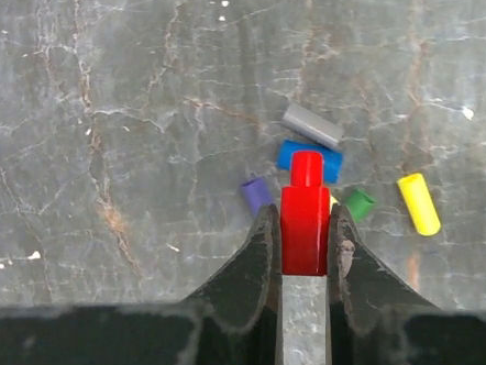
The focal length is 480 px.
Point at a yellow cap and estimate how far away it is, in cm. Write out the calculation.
Position in the image: (411, 185)
Edge pixels: (408, 175), (432, 234)
Apparent size = sqrt((432 - 408)^2 + (234 - 175)^2) = 64 px
Physical size ≈ 3.3 cm
Distance from the camera = focal length * physical size / apparent size = 480 * 3.3 / 64 = 24.8 cm
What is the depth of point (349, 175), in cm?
24.9
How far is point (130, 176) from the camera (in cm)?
26.0
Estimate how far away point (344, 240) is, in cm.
10.8
